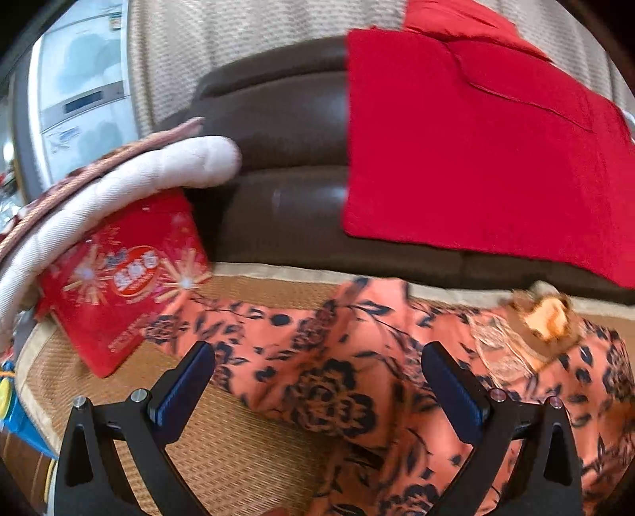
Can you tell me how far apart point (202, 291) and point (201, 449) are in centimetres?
26.1

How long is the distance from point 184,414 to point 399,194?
1.304 ft

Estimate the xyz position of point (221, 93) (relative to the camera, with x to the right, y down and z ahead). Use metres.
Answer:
(-0.255, -0.478, 0.484)

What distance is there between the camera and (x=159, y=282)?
322 mm

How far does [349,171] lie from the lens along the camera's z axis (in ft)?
1.30

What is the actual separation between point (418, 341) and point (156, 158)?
39.7 centimetres

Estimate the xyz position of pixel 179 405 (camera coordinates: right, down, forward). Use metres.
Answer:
(-0.050, 0.048, 0.069)

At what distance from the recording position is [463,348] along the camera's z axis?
23.7cm

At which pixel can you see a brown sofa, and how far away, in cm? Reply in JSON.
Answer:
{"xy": [278, 131], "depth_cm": 44.2}

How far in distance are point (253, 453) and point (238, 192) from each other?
42.8cm

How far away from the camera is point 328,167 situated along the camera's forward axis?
1.360 ft

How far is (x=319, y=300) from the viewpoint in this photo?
0.33 metres

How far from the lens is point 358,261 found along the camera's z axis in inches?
16.07

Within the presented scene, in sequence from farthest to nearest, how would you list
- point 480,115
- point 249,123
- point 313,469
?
point 249,123
point 480,115
point 313,469

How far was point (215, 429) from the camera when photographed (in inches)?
7.43

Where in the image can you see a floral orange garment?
(349, 377)

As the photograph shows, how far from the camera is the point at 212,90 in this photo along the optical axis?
19.29 inches

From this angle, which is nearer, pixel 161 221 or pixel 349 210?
pixel 161 221

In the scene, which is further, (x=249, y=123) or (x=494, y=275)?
(x=249, y=123)

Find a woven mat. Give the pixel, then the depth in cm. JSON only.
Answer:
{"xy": [222, 457], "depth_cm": 16.5}
